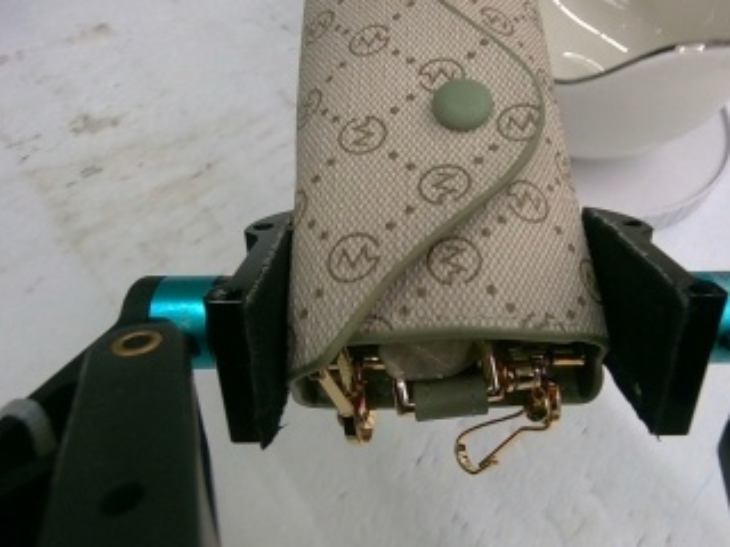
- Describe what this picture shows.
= A gripper with black jaws holds a patterned beige case with gold-coloured metal clips at its open end, above a pale, marked surface with a white dish behind.
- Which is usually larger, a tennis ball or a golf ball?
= A tennis ball.
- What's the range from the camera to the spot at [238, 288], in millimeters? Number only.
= 79
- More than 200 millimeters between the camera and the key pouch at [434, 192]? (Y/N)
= N.
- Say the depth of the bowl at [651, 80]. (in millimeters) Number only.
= 155
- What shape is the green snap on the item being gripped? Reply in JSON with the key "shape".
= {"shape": "round"}
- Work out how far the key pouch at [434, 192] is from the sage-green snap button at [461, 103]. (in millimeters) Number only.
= 18
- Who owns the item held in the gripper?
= Can't tell from the photo.
